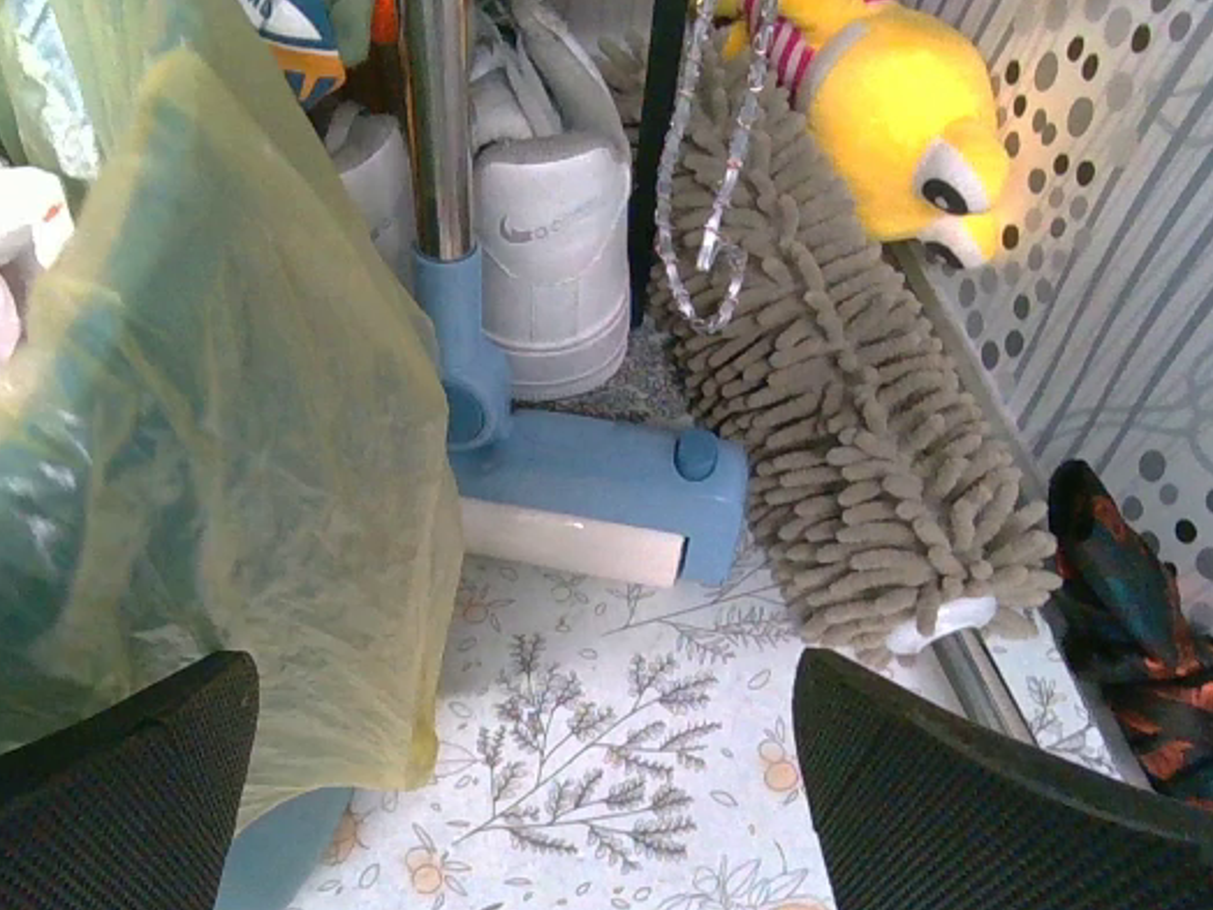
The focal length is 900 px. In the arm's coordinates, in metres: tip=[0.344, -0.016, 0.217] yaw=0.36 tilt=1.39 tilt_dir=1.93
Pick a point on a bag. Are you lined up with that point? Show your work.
Bag: pixel (218, 450)
Going straight down, the gripper lands at: (544, 883)
Error right in the image ≈ -0.045 m
Error up in the image ≈ 0.025 m
Image right, in the arm's axes = (cos(yaw), sin(yaw)) = (cos(0.36), sin(0.36)) = (0.936, 0.352)
Image up, in the arm's axes = (-sin(yaw), cos(yaw)) = (-0.352, 0.936)
Move = error right × image right + error up × image up = -0.045 × (0.936, 0.352) + 0.025 × (-0.352, 0.936) = (-0.051, 0.008) m
Target = tip + move = (0.344, -0.016) + (-0.051, 0.008) = (0.293, -0.008) m
Distance to move = √((-0.051)² + 0.008²) = 0.052 m
Lined up (within 0.02 m)? 0.052 ≥ 0.02, so no
